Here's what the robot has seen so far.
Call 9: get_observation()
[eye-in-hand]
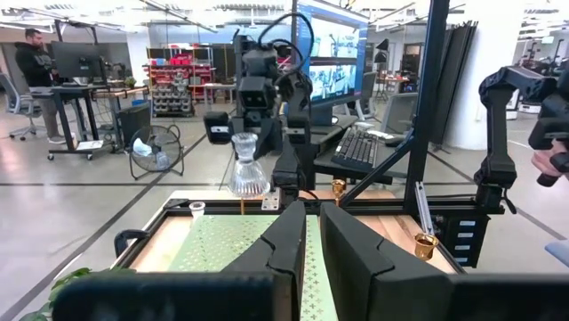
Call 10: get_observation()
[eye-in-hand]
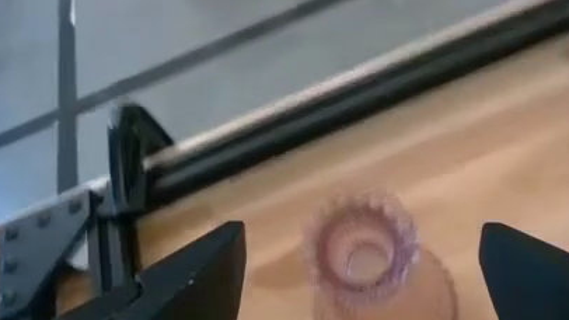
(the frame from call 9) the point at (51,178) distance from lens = 2.76 metres
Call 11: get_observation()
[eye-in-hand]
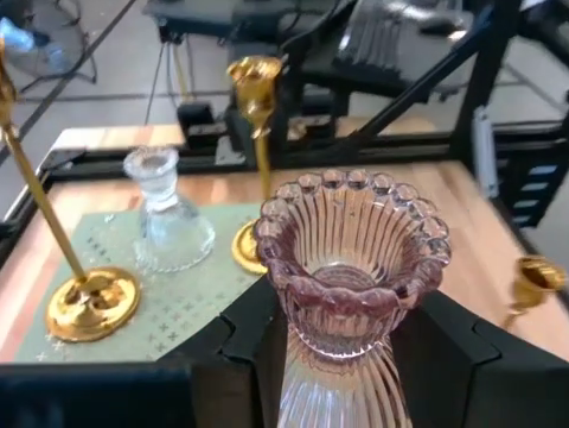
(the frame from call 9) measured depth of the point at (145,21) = 4.18 metres
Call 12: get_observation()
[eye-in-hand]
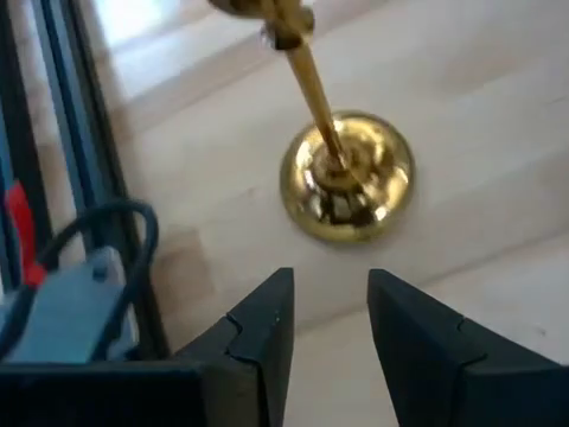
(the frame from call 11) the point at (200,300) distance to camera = 0.31 metres
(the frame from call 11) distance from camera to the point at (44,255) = 0.53 metres
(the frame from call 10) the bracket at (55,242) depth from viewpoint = 0.23 metres
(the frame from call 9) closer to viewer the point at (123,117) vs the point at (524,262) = The point at (524,262)
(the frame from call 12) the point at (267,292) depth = 0.09 metres
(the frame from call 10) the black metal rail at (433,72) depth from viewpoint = 0.24 metres
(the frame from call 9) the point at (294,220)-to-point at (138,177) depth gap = 2.70 metres
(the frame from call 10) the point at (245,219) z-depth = 0.24 metres
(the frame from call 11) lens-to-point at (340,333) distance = 0.08 metres
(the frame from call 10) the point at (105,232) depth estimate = 0.23 metres
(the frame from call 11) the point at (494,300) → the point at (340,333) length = 0.46 metres
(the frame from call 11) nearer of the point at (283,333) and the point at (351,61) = The point at (283,333)
